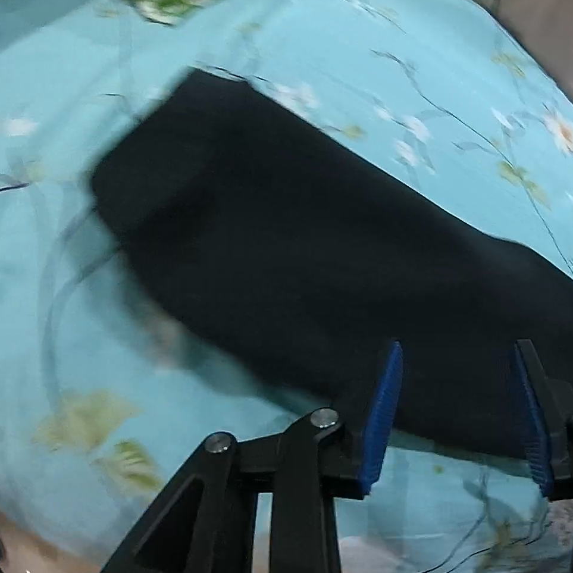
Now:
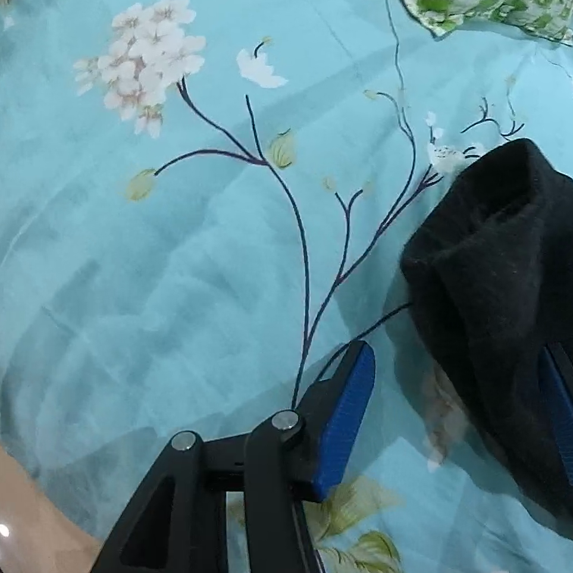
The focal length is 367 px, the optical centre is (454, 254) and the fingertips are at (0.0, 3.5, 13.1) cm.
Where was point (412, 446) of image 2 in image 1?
[137, 357]
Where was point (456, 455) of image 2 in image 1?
[181, 360]
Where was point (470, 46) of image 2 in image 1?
[210, 16]
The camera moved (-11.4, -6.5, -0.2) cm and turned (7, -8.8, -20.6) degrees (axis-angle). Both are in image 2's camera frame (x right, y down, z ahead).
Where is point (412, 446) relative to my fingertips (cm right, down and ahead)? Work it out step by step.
Same point in image 1: (137, 357)
Lens distortion: too large to triangulate
Depth by eye ≈ 12.9 cm
Right of the camera ≈ -1.7 cm
Down from the camera ≈ 7.6 cm
Offset = (right, down, depth) - fingertips = (-1.7, 7.6, 12.9) - (0.0, 3.5, 13.1) = (-1.7, 4.1, -0.2) cm
Between the fingers? no
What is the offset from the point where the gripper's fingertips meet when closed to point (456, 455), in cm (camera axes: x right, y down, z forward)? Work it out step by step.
Same point in image 1: (181, 360)
Lens distortion: too large to triangulate
Depth by eye ≈ 14.0 cm
Right of the camera ≈ 0.1 cm
Down from the camera ≈ 8.6 cm
Offset = (right, down, depth) - fingertips = (0.1, 8.6, 14.0) - (0.0, 3.5, 13.1) = (0.1, 5.1, 0.9) cm
Between the fingers? no
